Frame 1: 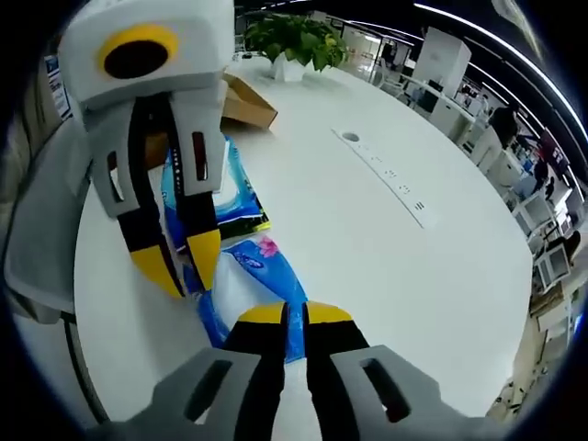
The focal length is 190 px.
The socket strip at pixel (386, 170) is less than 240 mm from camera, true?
no
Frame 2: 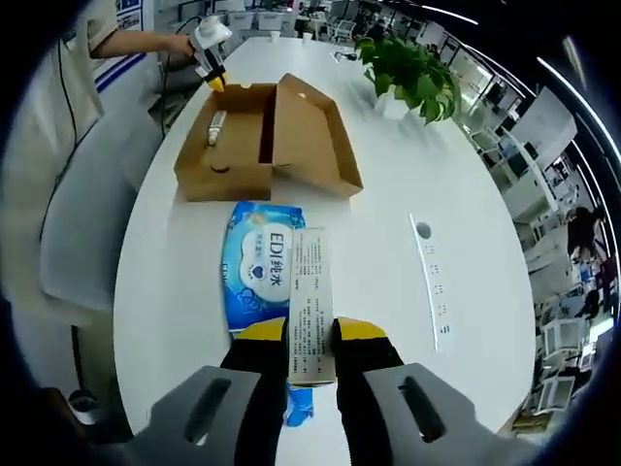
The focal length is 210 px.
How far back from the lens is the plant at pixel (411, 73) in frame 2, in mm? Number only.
390
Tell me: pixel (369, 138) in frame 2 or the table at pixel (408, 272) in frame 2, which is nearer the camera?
table at pixel (408, 272) in frame 2
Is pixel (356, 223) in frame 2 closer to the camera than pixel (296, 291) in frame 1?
no
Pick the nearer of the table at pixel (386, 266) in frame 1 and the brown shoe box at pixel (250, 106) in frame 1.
table
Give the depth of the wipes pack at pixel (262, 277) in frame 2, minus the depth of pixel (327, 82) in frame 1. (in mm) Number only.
-429
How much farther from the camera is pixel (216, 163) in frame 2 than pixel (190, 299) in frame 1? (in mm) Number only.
188
